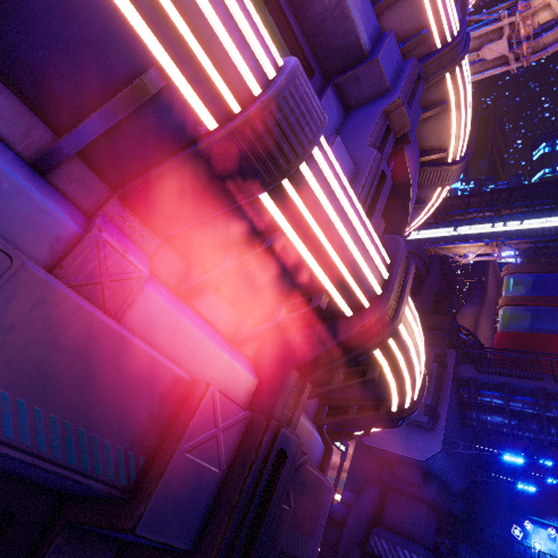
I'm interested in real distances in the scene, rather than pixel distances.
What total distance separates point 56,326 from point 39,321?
0.07 meters

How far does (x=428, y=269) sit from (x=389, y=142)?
2987 cm

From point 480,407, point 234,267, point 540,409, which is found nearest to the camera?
point 234,267

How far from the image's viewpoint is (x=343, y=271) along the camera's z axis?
263 cm

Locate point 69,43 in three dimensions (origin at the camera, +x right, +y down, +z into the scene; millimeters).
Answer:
(-999, -1127, 1654)

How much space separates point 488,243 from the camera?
4701 centimetres

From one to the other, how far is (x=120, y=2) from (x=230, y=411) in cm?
215

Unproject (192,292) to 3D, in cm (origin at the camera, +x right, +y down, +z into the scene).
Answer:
(-61, 8, 256)

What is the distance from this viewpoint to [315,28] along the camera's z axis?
3981 mm

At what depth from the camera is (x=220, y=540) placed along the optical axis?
6.47ft

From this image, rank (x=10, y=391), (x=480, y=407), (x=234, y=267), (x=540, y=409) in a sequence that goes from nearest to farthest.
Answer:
(x=10, y=391)
(x=234, y=267)
(x=540, y=409)
(x=480, y=407)

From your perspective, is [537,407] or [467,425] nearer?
[537,407]

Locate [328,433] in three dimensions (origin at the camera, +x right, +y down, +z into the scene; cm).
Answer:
(77, 241, 587)

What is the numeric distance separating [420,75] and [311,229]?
359cm

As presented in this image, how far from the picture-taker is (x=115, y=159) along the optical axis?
2105mm

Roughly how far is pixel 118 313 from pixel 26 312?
1.72 feet

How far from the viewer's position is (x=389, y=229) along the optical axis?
6189 millimetres

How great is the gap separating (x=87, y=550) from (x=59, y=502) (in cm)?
31

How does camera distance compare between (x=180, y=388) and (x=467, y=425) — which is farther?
(x=467, y=425)

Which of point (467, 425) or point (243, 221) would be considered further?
point (467, 425)

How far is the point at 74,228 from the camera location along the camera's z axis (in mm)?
1939

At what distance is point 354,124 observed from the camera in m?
4.20

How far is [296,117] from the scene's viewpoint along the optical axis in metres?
1.95
